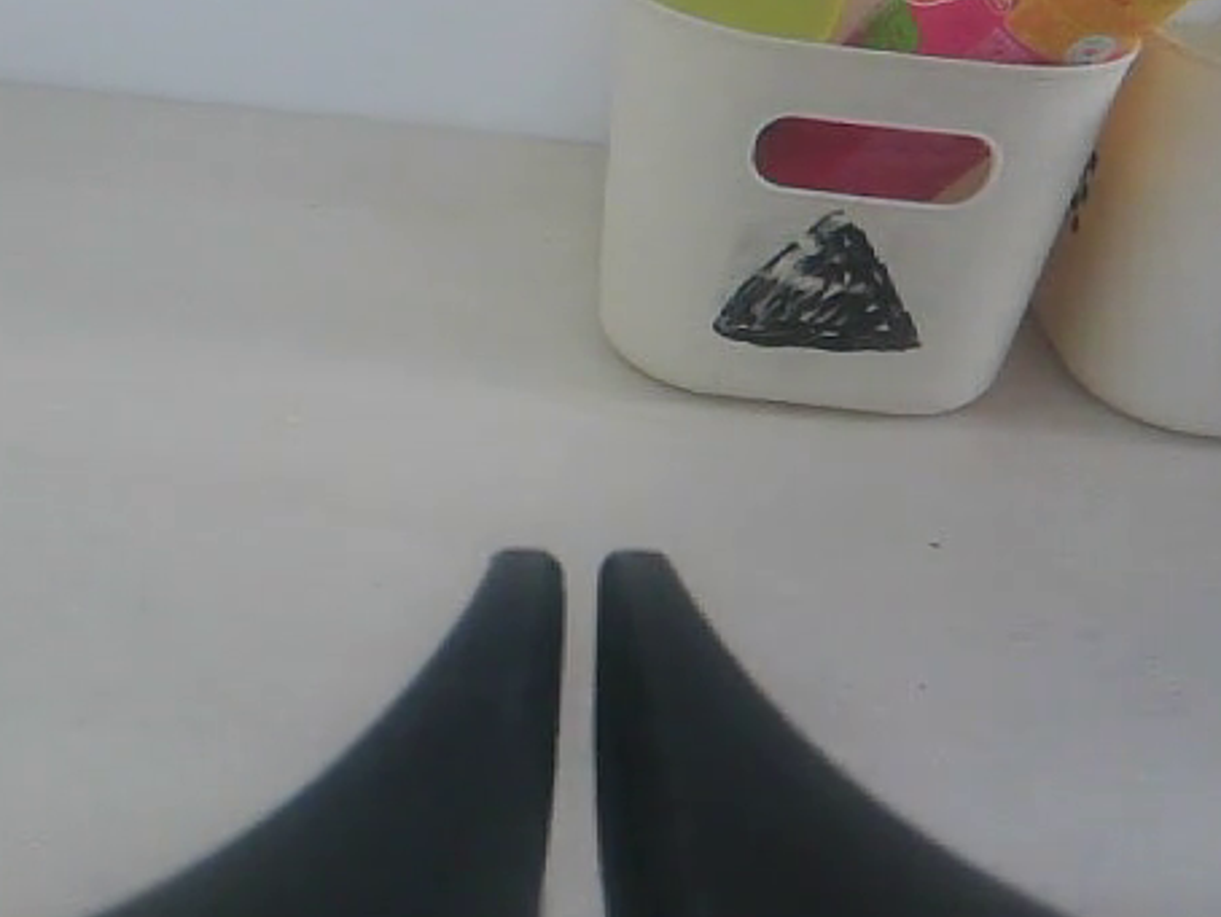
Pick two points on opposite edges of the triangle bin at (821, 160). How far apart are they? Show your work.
True size ≈ 16.3 cm
Edge pixels: (614, 91), (1039, 273)
Size in the image = √((1039 - 614)² + (273 - 91)²) = 462 px
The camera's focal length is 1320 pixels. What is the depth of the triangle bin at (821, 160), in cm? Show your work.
Distance = focal length · true size / size in the image = 1320 · 16.3 / 462 = 46.6 cm
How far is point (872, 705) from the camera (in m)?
0.37
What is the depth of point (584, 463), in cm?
45.3
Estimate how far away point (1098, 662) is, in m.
0.40
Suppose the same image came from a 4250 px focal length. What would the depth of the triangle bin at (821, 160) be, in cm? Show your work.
Distance = focal length · true size / size in the image = 4250 · 16.3 / 462 = 149.9 cm
